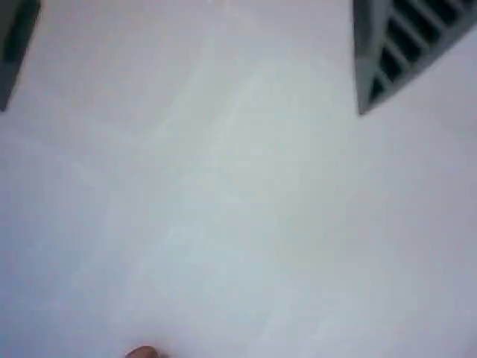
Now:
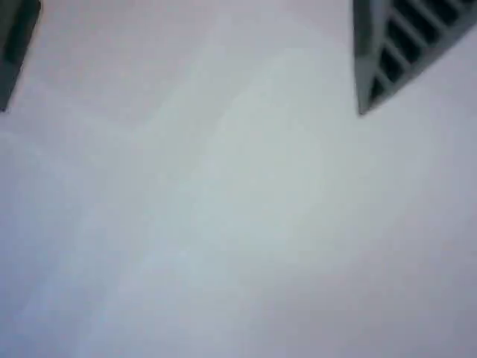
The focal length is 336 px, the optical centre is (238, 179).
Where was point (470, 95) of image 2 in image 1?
[431, 113]
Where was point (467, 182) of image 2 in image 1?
[443, 183]
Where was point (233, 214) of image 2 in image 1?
[245, 222]
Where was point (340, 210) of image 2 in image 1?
[336, 214]
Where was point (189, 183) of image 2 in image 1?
[208, 198]
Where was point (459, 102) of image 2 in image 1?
[423, 120]
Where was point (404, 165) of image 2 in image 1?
[385, 173]
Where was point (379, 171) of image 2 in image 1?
[365, 179]
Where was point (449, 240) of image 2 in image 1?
[437, 235]
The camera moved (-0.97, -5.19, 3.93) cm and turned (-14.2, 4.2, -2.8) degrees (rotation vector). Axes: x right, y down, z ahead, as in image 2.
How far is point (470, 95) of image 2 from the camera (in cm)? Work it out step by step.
Same point in image 1: (431, 113)
Lens distortion: small
Corrected for the turn = (431, 113) rotated by (14.2, -4.2, 2.8) degrees = (418, 35)
Parallax in y = 35 - 95 = -60 px
Pixels from centre = 35 - 179 = -144 px
Depth = (focal length * move down - pixels from centre * move ahead) / parallax = (336 * (-5.19) - (-144) * 3.93) / (-60) = (-1743.84 - (-565.92)) / (-60) = -1177.92 / (-60) = 19.6 cm
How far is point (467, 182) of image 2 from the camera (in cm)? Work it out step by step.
Same point in image 1: (443, 183)
Lens distortion: small
Corrected for the turn = (443, 183) rotated by (14.2, -4.2, 2.8) degrees = (417, 109)
Parallax in y = 109 - 182 = -73 px
Pixels from centre = 109 - 179 = -70 px
Depth = (focal length * move down - pixels from centre * move ahead) / parallax = (336 * (-5.19) - (-70) * 3.93) / (-73) = (-1743.84 - (-275.1)) / (-73) = -1468.74 / (-73) = 20.1 cm
